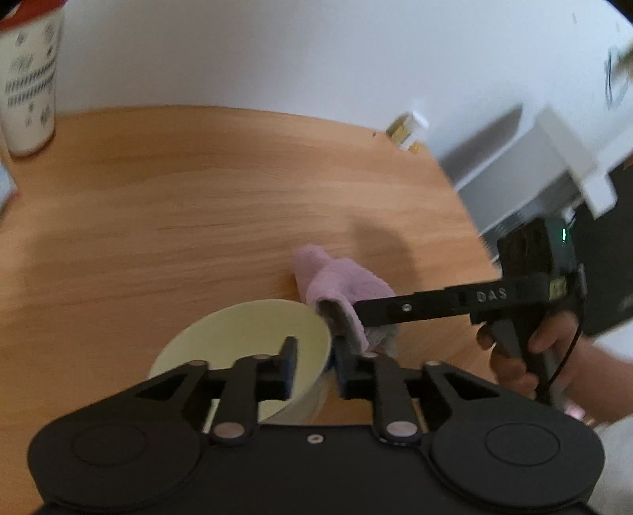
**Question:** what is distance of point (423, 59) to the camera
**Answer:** Approx. 33.7 cm

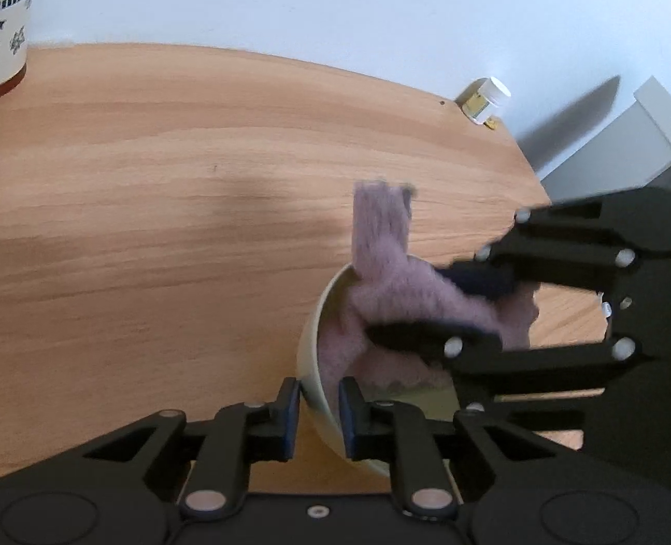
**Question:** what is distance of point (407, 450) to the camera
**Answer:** Approx. 7.2 cm

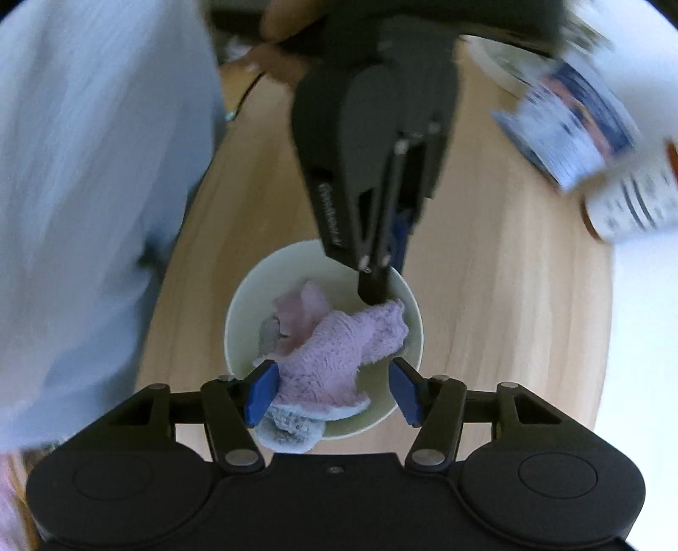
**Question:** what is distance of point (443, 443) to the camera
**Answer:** Approx. 6.0 cm

